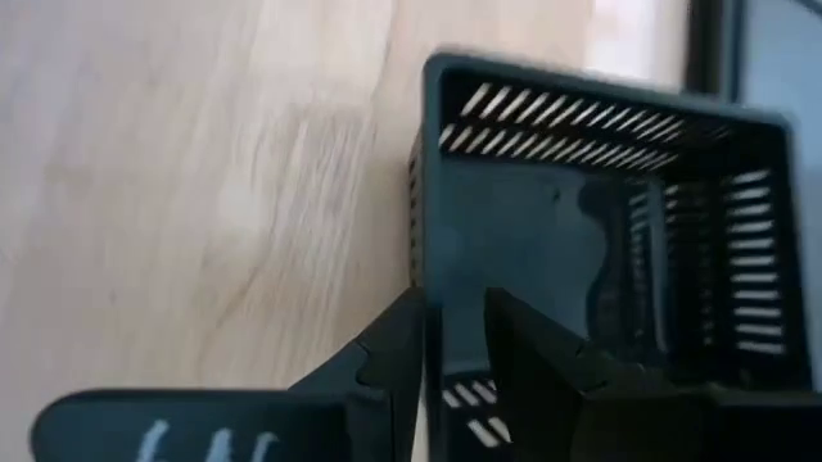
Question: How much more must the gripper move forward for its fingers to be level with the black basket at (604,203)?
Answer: The black basket at (604,203): 0.076 m.

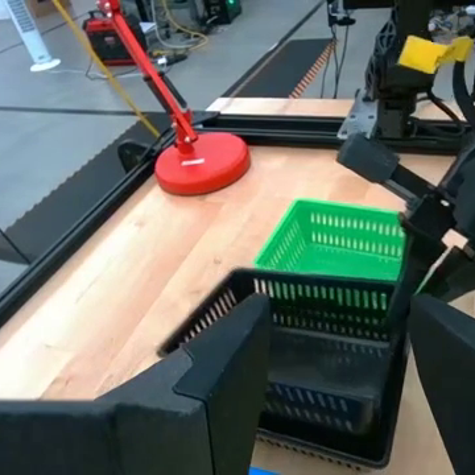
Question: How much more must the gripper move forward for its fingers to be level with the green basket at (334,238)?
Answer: The green basket at (334,238): 0.375 m.

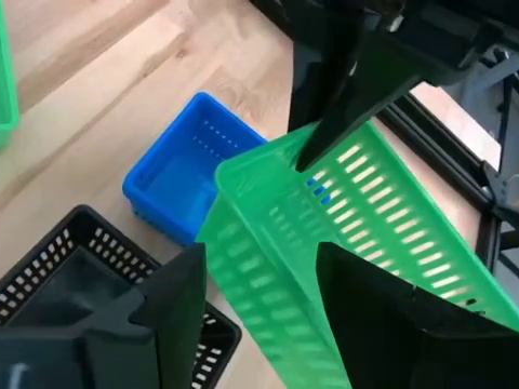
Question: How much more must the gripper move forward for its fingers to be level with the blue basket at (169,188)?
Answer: The blue basket at (169,188): 0.210 m.

